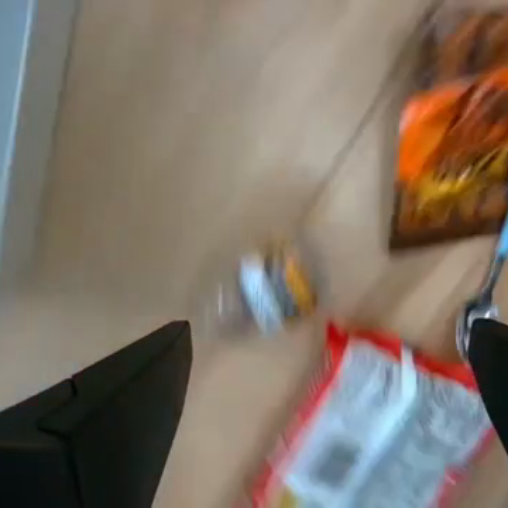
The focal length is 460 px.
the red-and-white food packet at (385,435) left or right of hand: right
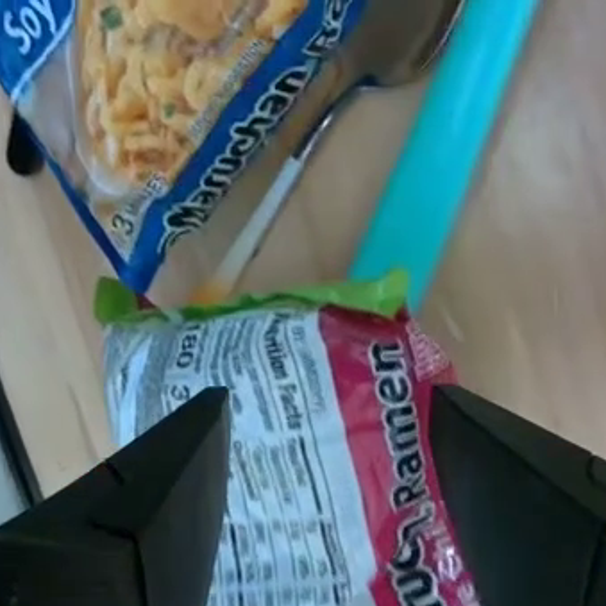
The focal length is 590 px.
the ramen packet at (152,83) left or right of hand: left
